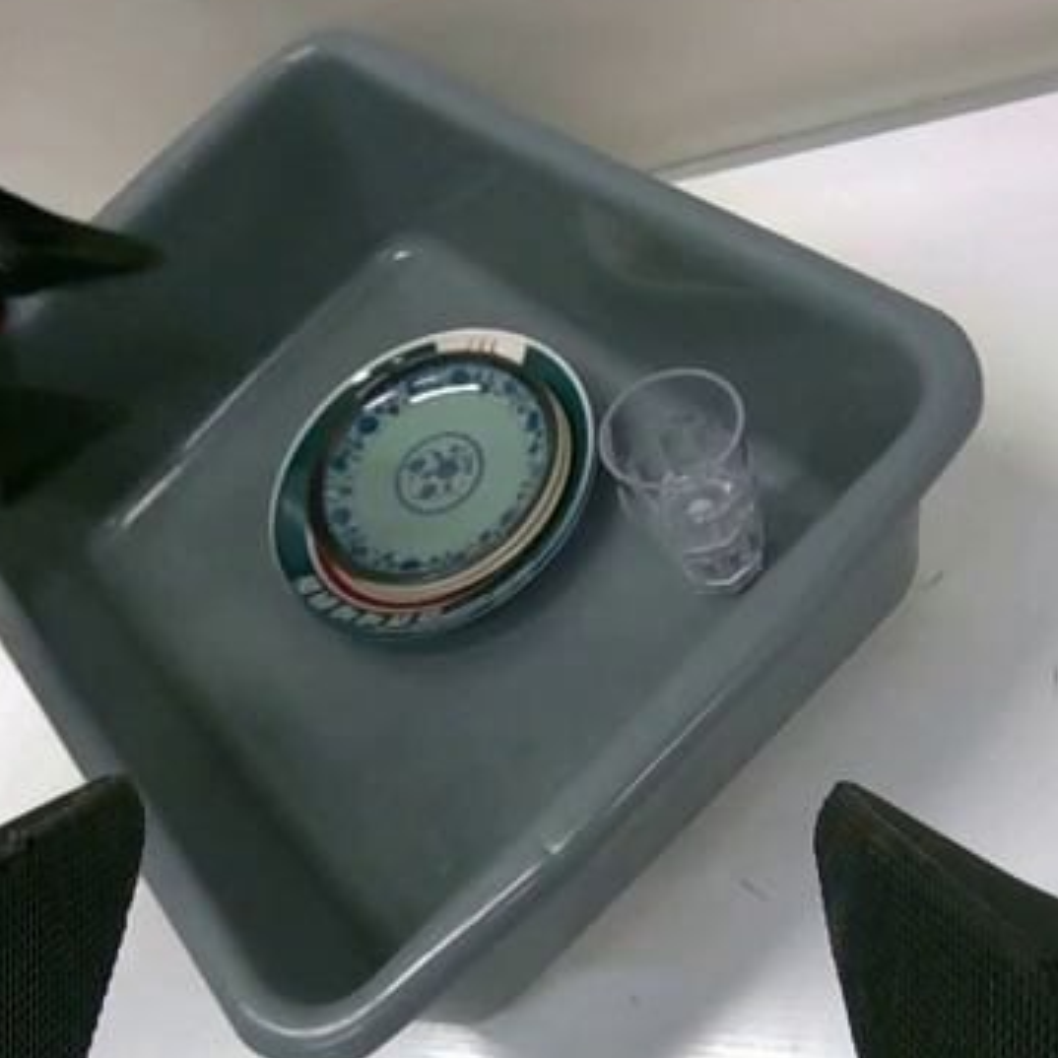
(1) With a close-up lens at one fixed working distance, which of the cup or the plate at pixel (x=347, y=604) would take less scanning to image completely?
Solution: The cup
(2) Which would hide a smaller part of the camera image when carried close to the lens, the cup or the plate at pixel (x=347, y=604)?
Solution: The cup
